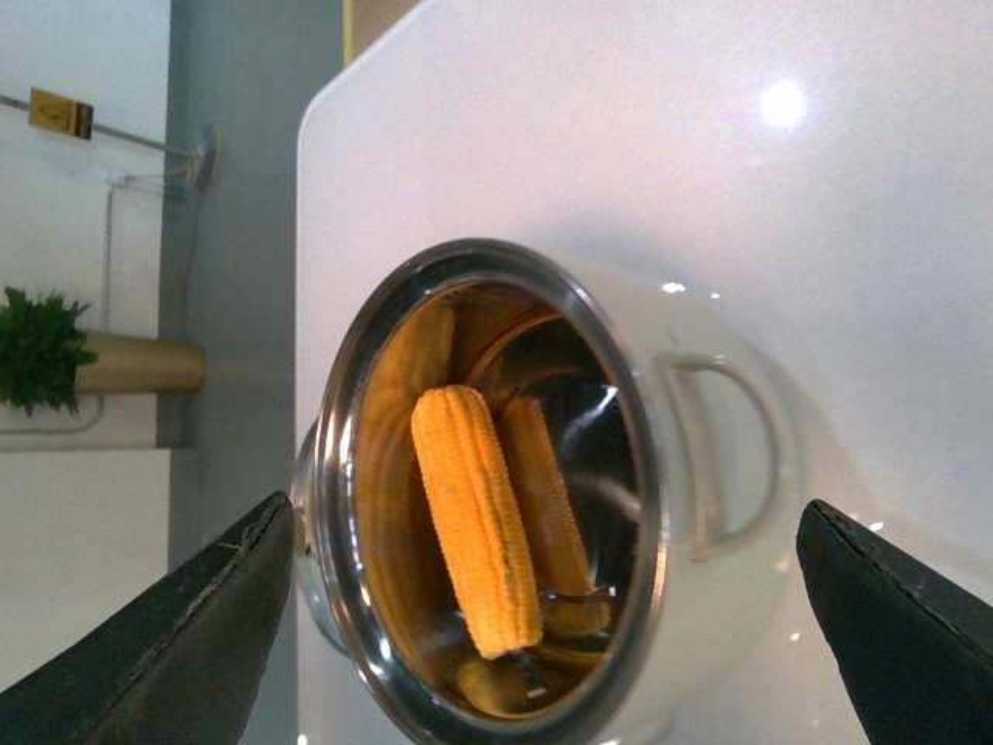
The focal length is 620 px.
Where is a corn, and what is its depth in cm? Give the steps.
Location: (460, 457)
Edges: (439, 388), (512, 648)
Apparent size = √((512 - 439)² + (648 - 388)²) = 270 px
Real size ≈ 14.3 cm
Depth = focal length × real size / apparent size = 620 × 14.3 / 270 = 32.8 cm
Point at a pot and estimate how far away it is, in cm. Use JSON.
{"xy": [667, 415], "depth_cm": 21.7}
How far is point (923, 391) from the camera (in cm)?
27.8
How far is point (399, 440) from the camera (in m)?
0.38
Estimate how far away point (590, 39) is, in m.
0.43
